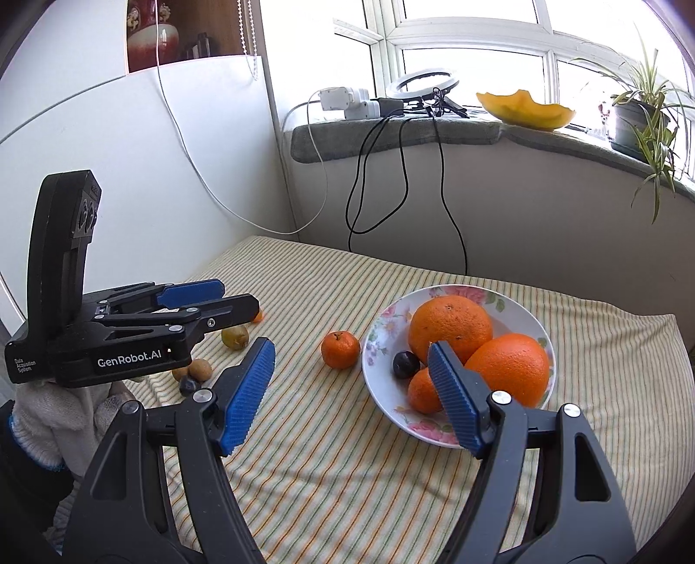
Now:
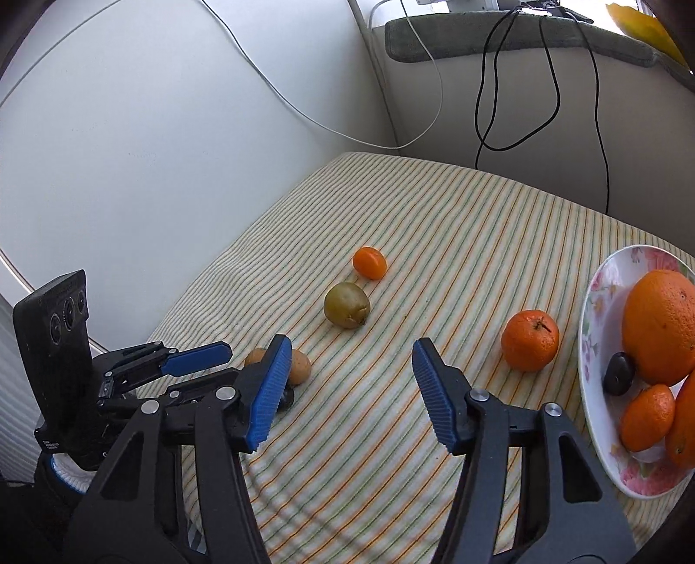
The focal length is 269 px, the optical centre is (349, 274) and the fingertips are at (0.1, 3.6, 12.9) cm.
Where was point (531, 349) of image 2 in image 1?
[333, 351]
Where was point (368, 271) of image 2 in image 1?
[250, 317]
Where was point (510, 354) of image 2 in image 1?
[326, 357]
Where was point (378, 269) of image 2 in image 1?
[257, 316]
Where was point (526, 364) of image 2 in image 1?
[337, 363]
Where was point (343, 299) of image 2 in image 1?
[233, 330]
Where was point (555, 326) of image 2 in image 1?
[354, 338]
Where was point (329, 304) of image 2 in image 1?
[224, 333]
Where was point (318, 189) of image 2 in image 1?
[226, 263]
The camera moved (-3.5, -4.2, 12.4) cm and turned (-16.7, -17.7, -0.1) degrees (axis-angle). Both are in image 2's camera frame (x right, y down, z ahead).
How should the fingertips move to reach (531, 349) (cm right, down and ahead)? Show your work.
Same point in image 1: (333, 351)
Lens distortion: too large to triangulate
Estimated depth: about 11.5 cm
Right of the camera: about 9.6 cm
Down from the camera: about 4.0 cm
Offset = (right, down, depth) - fingertips = (9.6, 4.0, 11.5) - (0.1, 3.6, 12.9) = (9.5, 0.4, -1.4) cm
Would the fingertips close on that exact spot? no
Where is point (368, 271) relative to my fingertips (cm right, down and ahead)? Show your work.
Same point in image 1: (250, 317)
Lens distortion: too large to triangulate
Estimated depth: about 21.0 cm
Right of the camera = (x - centre x) * depth / focal length = (368 - 349) * 21.0 / 269 = 1.5 cm
Down from the camera = (y - centre y) * depth / focal length = (271 - 274) * 21.0 / 269 = -0.2 cm
Offset = (right, down, depth) - fingertips = (1.5, -0.2, 21.0) - (0.1, 3.6, 12.9) = (1.4, -3.8, 8.1) cm
Would the fingertips close on that exact spot? no
